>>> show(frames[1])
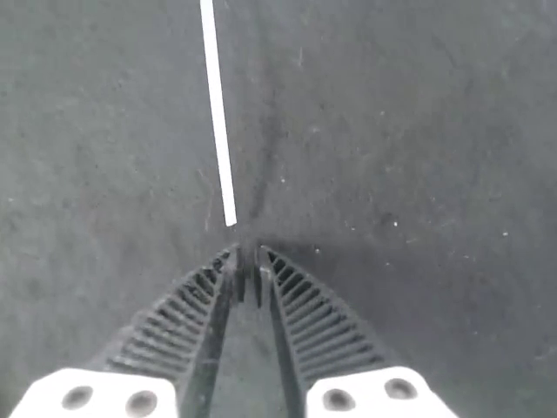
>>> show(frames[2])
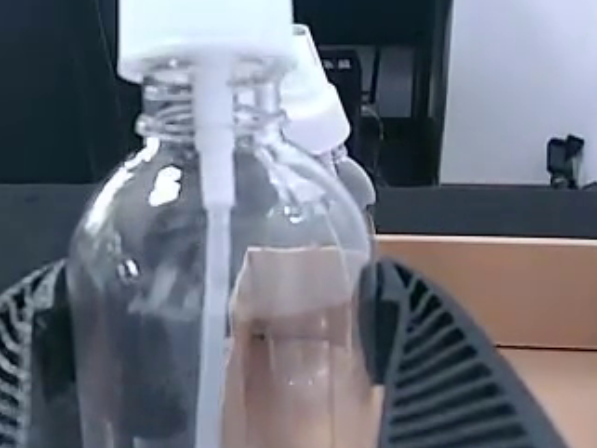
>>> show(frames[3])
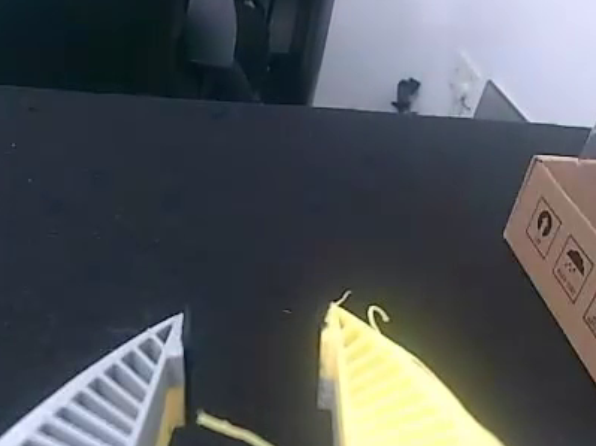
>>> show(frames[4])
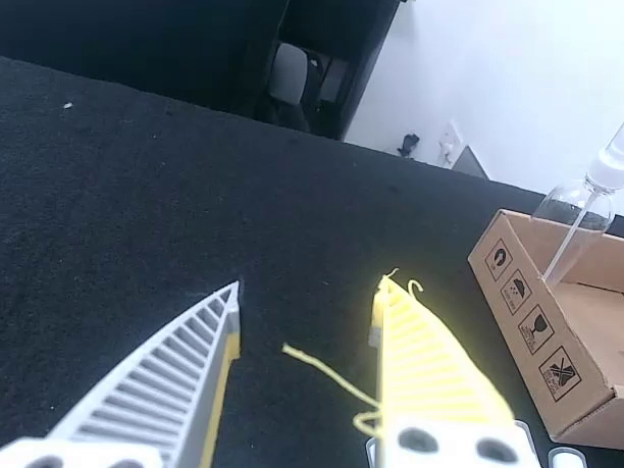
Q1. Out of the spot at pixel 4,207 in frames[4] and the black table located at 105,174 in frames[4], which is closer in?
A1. spot at pixel 4,207 in frames[4]

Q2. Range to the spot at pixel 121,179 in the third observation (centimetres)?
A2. 34.3

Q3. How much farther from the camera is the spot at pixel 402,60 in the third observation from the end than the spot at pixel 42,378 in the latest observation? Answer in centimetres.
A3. 163.4

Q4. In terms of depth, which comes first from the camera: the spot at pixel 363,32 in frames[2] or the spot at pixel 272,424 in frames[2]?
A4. spot at pixel 272,424 in frames[2]

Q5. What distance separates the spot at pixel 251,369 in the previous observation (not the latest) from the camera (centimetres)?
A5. 26.5

